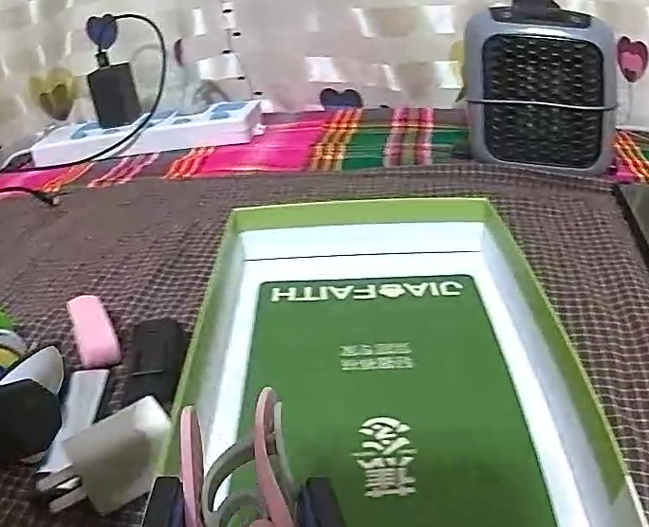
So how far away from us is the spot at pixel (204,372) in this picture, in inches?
9.0 in
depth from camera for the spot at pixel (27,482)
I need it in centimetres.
21.1 cm
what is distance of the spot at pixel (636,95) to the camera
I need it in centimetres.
54.9 cm
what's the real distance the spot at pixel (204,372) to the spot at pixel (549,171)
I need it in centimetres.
31.9 cm
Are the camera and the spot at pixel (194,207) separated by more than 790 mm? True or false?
false
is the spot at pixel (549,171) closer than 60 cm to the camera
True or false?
true
